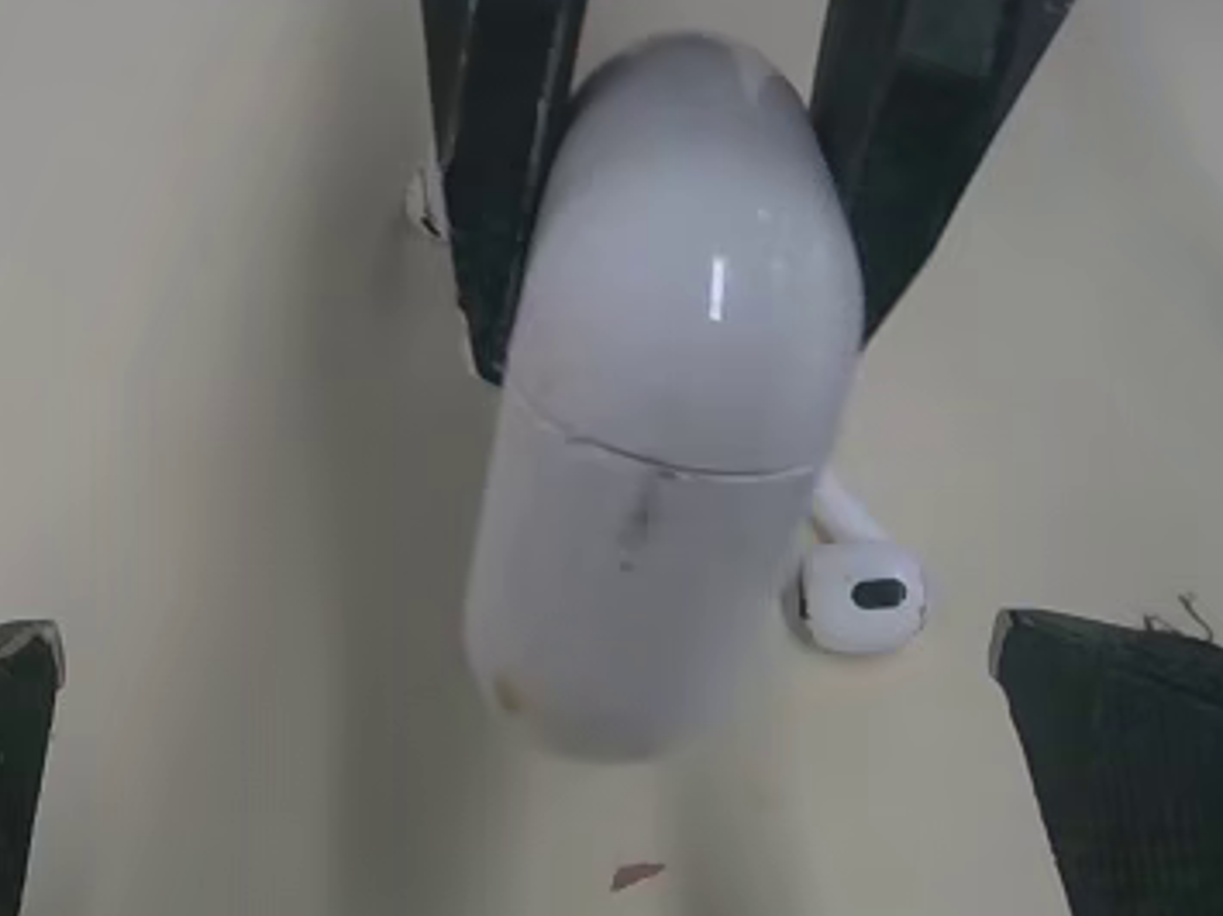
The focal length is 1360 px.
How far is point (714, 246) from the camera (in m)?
0.077
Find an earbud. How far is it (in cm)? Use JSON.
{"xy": [859, 587], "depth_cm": 17.9}
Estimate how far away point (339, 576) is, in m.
0.186
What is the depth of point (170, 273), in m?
0.222
